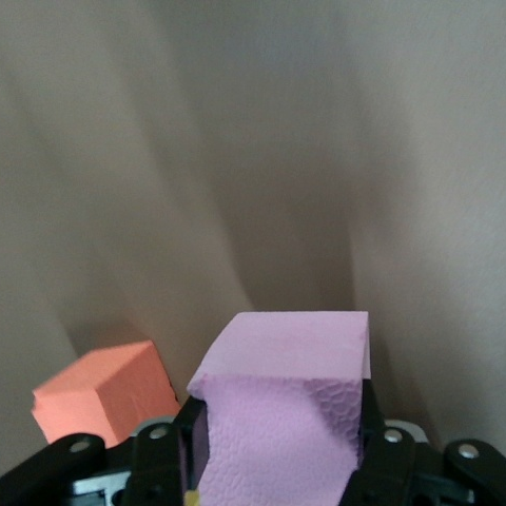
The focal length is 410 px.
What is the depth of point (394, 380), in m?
0.254
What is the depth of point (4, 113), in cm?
26.2
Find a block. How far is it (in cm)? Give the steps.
Position in the image: (277, 380)
Edges: (208, 409), (359, 409)
Size in the image = 359 - 208 = 151 px
Real size ≈ 5.2 cm
Depth = focal length × real size / size in the image = 410 × 5.2 / 151 = 14.1 cm
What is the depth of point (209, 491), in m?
0.141
